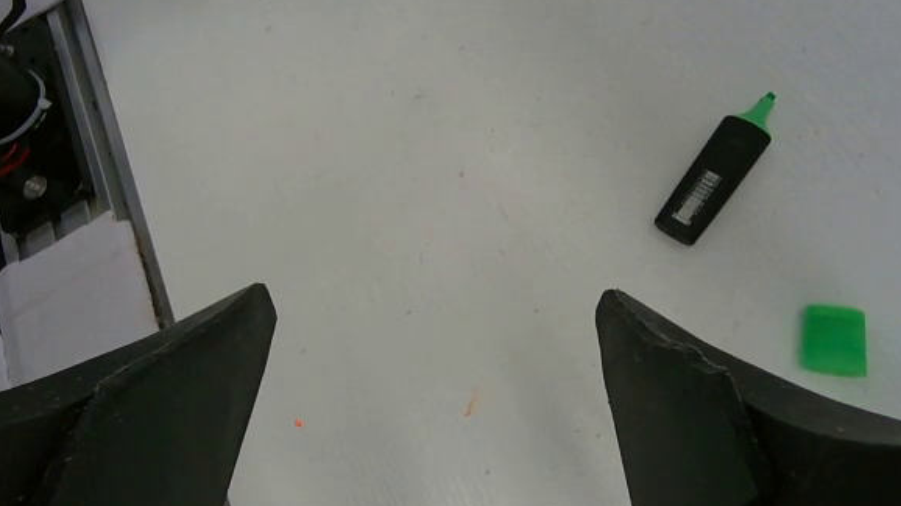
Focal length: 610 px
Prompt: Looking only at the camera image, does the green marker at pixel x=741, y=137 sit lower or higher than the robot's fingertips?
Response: In the camera image, the green marker at pixel x=741, y=137 appears higher than the robot's fingertips.

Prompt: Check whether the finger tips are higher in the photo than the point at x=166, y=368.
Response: Yep.

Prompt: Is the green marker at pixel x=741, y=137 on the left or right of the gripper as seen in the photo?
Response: I'm going with right.

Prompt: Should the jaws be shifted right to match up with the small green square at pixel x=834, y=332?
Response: yep

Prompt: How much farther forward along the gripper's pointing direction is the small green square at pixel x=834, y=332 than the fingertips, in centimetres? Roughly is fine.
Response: Approximately 6 cm.

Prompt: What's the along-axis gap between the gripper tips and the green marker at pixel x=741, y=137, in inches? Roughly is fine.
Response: About 7 in along the axis.

